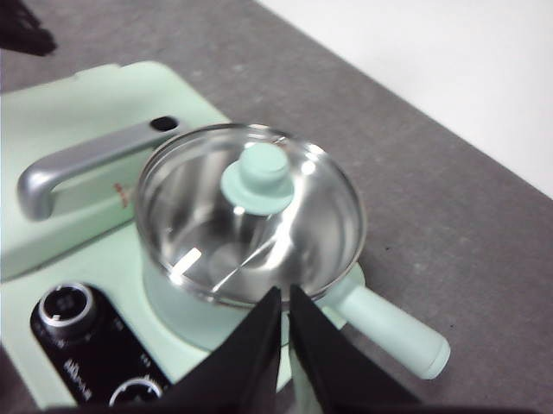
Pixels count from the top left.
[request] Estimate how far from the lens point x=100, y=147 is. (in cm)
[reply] 29cm.
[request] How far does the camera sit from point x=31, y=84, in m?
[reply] 0.50m.
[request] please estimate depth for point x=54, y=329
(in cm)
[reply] 26cm.
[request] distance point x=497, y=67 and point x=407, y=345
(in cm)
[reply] 47cm.
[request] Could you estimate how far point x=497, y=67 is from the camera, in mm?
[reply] 558mm.
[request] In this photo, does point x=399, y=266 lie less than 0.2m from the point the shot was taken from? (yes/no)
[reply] No.
